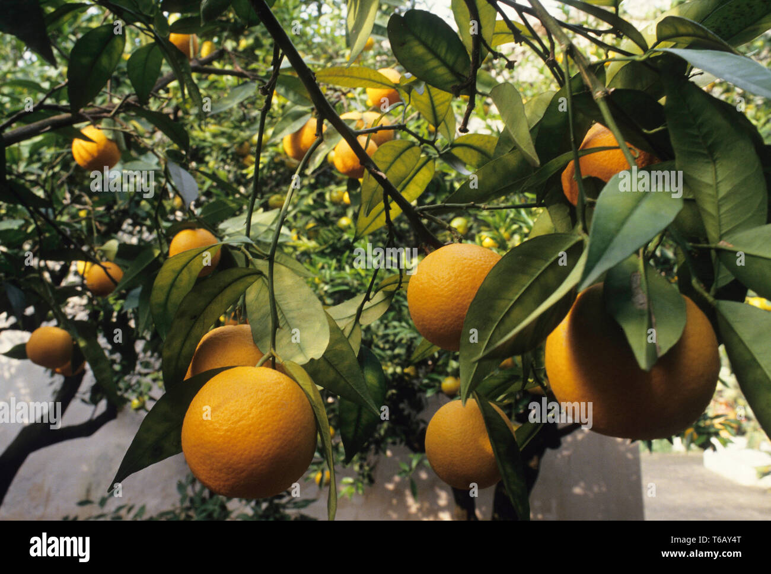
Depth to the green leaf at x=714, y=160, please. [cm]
27.3 centimetres
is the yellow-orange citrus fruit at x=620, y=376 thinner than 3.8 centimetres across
nope
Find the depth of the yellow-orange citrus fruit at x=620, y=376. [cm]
27.0 centimetres
